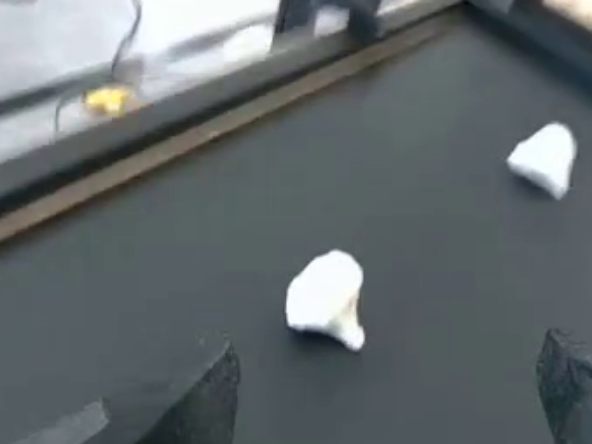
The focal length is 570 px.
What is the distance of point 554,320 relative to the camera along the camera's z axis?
26.6 centimetres

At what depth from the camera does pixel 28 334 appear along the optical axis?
0.220 m

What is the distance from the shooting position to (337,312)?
0.228 m

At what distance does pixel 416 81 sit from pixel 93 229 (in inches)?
9.37

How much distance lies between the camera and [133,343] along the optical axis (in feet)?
0.734

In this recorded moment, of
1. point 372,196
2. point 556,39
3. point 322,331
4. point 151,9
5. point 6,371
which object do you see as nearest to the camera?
point 6,371

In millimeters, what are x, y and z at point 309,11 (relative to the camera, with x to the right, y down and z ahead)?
(11, -149, 410)

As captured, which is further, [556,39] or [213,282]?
[556,39]

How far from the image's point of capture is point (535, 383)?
9.44 inches

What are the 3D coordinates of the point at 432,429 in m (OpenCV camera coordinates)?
(0.055, 0.083, 0.218)

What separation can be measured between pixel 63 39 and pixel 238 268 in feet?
5.815

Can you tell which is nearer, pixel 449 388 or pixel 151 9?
pixel 449 388

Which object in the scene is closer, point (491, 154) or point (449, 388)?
point (449, 388)

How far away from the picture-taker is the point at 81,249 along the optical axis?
0.823 feet

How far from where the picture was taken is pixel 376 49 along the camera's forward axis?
0.405 m

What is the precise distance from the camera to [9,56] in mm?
1694

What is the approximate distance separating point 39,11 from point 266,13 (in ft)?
2.414

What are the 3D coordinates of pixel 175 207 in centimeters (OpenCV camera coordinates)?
(-5.7, -0.7, 27.5)

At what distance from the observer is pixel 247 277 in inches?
10.03

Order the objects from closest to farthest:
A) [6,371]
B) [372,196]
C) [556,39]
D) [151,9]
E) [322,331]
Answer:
1. [6,371]
2. [322,331]
3. [372,196]
4. [556,39]
5. [151,9]

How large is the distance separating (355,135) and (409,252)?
0.089m

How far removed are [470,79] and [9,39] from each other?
170.9 cm

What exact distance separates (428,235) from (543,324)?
0.072m
